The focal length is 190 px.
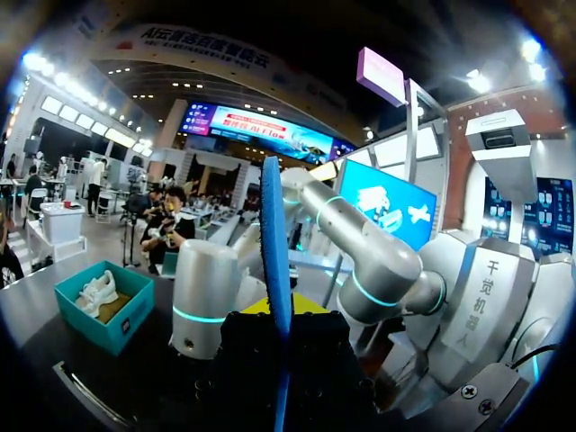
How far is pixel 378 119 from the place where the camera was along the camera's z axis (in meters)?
4.279

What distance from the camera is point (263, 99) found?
211.51 inches

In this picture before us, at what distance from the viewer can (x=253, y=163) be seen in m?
6.607

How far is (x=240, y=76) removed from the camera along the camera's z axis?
13.497 feet

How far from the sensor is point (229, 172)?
669.0 centimetres

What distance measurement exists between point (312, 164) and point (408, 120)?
503.4cm

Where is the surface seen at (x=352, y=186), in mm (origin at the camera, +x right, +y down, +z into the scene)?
(540, -276, 1487)

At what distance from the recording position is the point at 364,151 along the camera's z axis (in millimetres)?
3978

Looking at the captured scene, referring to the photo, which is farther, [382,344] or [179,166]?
[179,166]

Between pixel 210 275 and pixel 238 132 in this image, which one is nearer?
pixel 210 275

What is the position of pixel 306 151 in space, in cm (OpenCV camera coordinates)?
(71.1, -246.2, 650.2)

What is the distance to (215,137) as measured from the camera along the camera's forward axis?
625.3 centimetres

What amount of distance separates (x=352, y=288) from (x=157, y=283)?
98.6 cm

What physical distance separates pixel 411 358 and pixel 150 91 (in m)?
9.312

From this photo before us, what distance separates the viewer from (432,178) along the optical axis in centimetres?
222.0

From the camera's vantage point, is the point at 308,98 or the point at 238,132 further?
the point at 238,132

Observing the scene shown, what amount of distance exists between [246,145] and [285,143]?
1484 millimetres
